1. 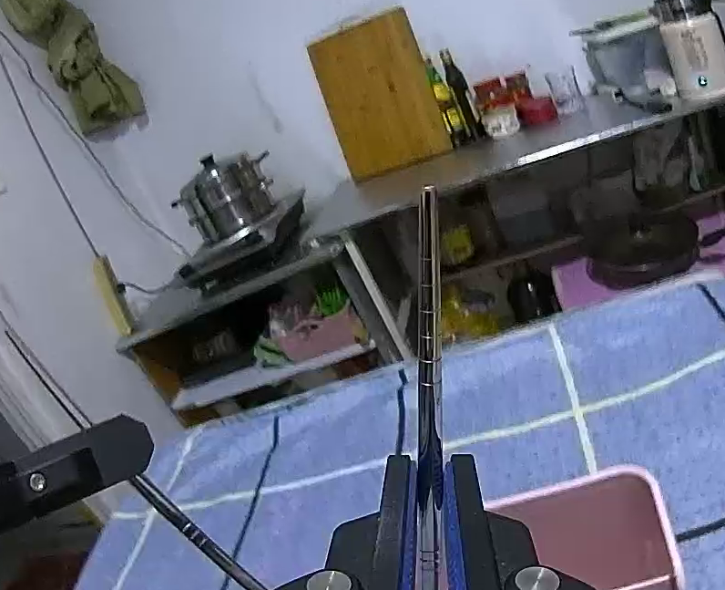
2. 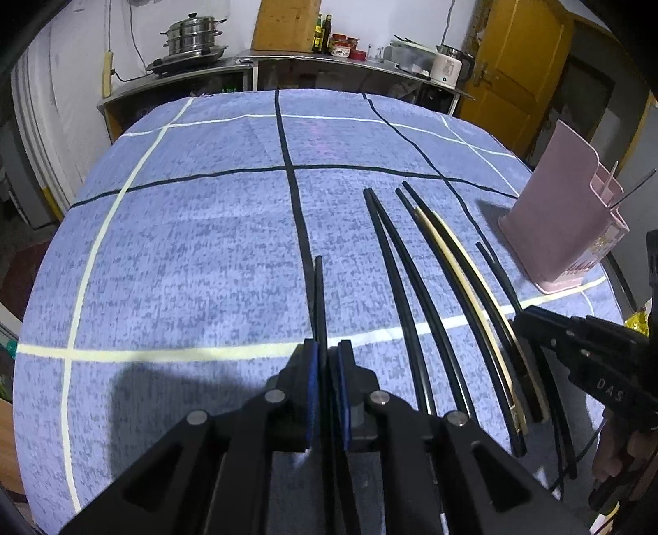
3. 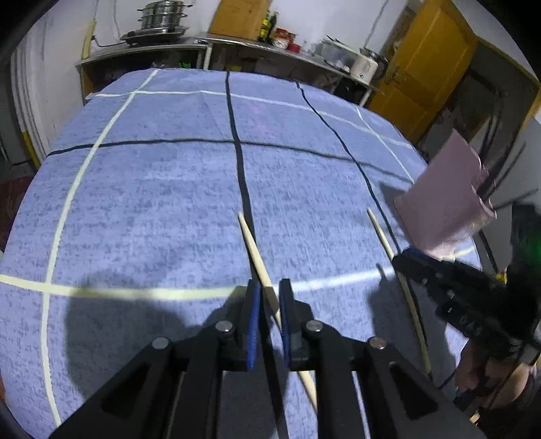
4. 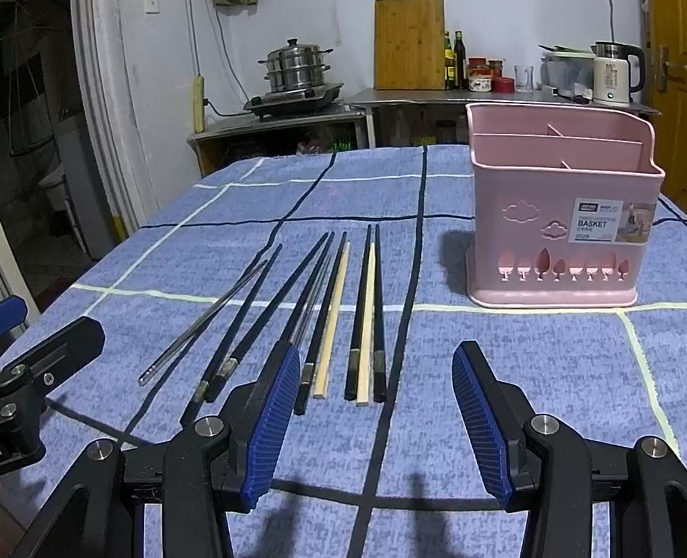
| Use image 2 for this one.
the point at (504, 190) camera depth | 0.27 meters. |
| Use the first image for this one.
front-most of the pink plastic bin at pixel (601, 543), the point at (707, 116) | The pink plastic bin at pixel (601, 543). |
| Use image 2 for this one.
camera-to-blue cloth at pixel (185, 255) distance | 0.14 meters. |
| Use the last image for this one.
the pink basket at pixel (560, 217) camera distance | 0.23 meters. |
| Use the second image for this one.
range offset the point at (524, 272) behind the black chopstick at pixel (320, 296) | 0.04 meters. |
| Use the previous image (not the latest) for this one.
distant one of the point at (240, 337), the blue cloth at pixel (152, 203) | The blue cloth at pixel (152, 203). |
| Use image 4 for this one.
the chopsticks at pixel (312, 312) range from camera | 0.30 meters. |
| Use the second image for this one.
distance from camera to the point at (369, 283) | 0.15 meters. |
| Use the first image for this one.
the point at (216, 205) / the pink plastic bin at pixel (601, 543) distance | 1.36 meters. |
